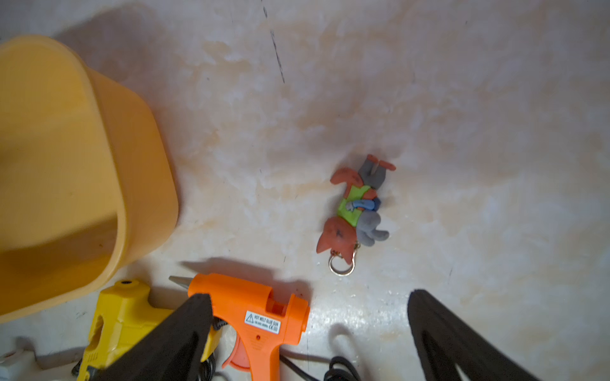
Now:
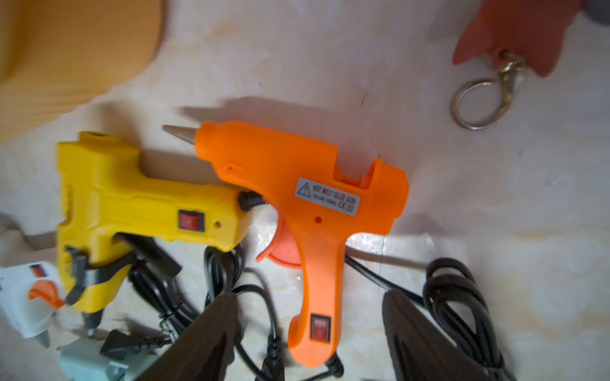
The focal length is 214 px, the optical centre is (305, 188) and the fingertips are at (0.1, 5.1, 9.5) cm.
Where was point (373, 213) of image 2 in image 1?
[288, 331]
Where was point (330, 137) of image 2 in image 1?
[268, 279]
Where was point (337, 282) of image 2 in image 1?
[272, 379]
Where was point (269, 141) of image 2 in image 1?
[230, 291]
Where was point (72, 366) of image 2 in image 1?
out of view
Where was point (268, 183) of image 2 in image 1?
[230, 315]
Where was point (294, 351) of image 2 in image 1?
out of view
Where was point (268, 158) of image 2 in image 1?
[229, 302]
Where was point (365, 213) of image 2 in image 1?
[283, 332]
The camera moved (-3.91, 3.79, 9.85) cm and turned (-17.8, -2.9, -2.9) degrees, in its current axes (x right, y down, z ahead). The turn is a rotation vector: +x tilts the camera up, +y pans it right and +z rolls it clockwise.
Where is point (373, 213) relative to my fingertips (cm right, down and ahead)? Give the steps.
Match in image 1: (288, 331)
Lens distortion: small
Without the rotation = (288, 331) rotated by (17.8, 2.9, 2.9) degrees = (296, 248)
Disparity in x = 296 − 373 = -77 px
Pixels from centre = 296 − 305 = -9 px
Depth = (focal length × move right − pixels from centre × move ahead) ÷ disparity = (214 × (-3.91) − (-9) × 9.85) ÷ (-77) = (-836.74 − (-88.65)) ÷ (-77) = -748.09 ÷ (-77) = 9.7 cm
Right of the camera = (x − centre x) × depth ÷ focal length = (373 − 305) × 9.7 ÷ 214 = 3.1 cm
Down from the camera = (y − centre y) × depth ÷ focal length = (213 − 188) × 9.7 ÷ 214 = 1.1 cm
From the fingertips = (right, down, depth) − fingertips = (3.1, 1.1, 9.7) − (0.1, 5.1, 9.5) = (3.0, -4.0, 0.2) cm
Between the fingers? no
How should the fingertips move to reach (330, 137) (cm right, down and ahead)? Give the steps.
Match in image 1: (268, 279)
Lens distortion: small, but non-square pixels can throw off triangulation
Estimated depth ≈ 11.5 cm
Right of the camera = (x − centre x) × depth ÷ focal length = (330 − 305) × 11.5 ÷ 214 = 1.3 cm
Down from the camera = (y − centre y) × depth ÷ focal length = (137 − 188) × 11.5 ÷ 214 = -2.7 cm
From the fingertips = (right, down, depth) − fingertips = (1.3, -2.7, 11.5) − (0.1, 5.1, 9.5) = (1.2, -7.8, 2.0) cm
Between the fingers? no
